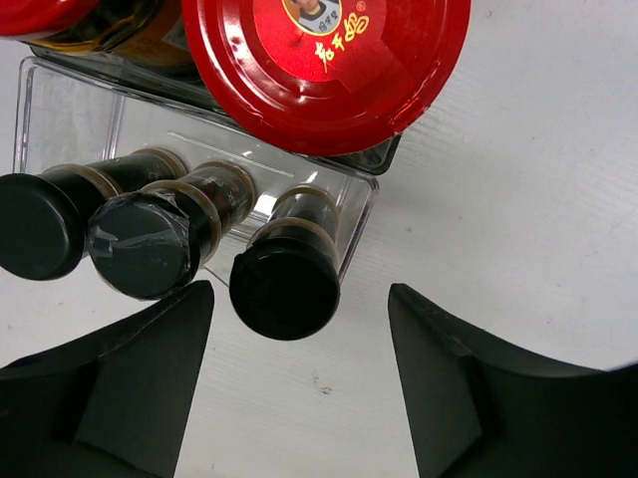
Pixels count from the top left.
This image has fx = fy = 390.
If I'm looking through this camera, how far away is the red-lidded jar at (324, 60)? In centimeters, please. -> Somewhere near 8.9cm.
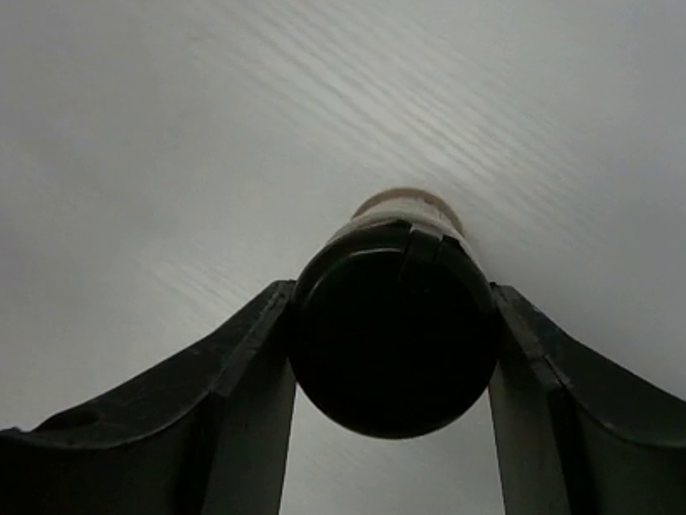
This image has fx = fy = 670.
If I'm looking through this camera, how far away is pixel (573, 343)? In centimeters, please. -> Somewhere near 10.2cm.
